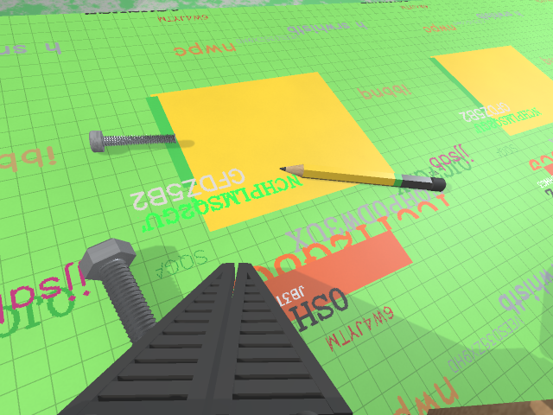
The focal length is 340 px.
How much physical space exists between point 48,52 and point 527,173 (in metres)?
0.289

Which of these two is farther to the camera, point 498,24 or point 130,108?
point 498,24

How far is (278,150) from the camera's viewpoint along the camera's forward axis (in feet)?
0.588

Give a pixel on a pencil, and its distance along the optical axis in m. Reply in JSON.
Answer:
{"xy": [366, 177], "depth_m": 0.173}

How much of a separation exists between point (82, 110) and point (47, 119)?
0.61 inches

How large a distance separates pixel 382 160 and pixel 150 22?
16.7 cm

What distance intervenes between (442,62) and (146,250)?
26.2 centimetres

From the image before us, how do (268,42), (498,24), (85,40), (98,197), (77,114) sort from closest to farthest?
(98,197)
(77,114)
(85,40)
(268,42)
(498,24)

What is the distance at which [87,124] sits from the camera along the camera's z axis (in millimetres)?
162

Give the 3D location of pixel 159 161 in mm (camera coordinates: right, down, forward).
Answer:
(-55, -22, 159)

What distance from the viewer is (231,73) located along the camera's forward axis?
0.205 metres

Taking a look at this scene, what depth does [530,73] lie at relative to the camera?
0.291 metres

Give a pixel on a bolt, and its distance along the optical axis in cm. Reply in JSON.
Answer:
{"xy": [119, 284], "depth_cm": 11.4}

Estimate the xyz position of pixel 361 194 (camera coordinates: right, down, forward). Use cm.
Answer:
(4.4, -0.6, 17.5)

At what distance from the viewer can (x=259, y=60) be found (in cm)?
21.8

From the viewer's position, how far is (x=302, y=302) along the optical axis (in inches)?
5.39

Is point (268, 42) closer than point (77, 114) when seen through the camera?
No

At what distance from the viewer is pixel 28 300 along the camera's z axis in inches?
4.57

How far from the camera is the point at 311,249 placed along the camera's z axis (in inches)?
5.95
